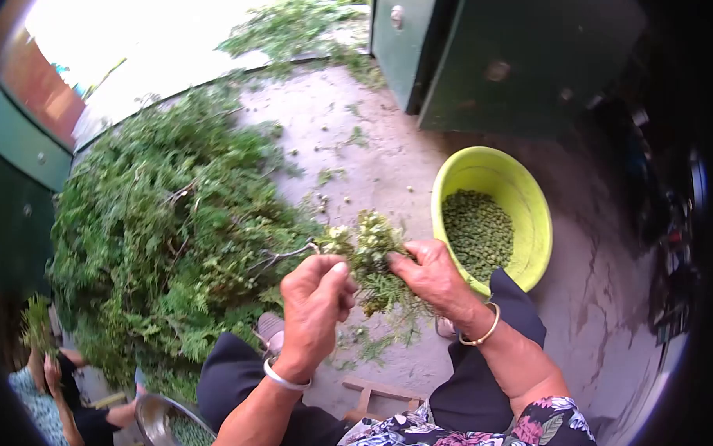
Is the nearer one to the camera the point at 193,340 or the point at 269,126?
the point at 193,340

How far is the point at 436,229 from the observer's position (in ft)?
1.946

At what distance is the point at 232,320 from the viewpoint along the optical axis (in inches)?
22.45

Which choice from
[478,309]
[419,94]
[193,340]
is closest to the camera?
[478,309]

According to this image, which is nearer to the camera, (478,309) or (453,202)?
(478,309)

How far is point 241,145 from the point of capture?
2.244 ft

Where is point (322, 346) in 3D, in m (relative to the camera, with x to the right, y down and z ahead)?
(-0.032, 0.122, 0.213)

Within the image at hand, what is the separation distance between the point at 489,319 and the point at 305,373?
210 millimetres

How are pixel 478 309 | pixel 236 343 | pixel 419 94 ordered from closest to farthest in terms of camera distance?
pixel 478 309, pixel 236 343, pixel 419 94

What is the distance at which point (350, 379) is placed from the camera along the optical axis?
60.8 centimetres

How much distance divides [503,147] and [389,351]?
945mm

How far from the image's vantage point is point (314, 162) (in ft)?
2.598

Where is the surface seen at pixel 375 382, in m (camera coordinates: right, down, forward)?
(0.064, 0.480, 0.608)

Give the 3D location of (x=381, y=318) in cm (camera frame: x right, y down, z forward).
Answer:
(7.5, 28.1, 67.1)

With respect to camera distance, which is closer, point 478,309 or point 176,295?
point 478,309

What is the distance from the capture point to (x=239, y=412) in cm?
18.7

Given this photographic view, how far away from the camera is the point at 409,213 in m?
0.789

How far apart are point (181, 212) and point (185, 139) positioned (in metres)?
0.262

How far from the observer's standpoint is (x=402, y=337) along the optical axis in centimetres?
66.6

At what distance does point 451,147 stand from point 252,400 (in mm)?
993

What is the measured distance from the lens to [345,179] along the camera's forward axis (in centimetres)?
79.4

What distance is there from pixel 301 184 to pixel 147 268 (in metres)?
0.574

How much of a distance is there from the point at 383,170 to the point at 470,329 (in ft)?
2.146
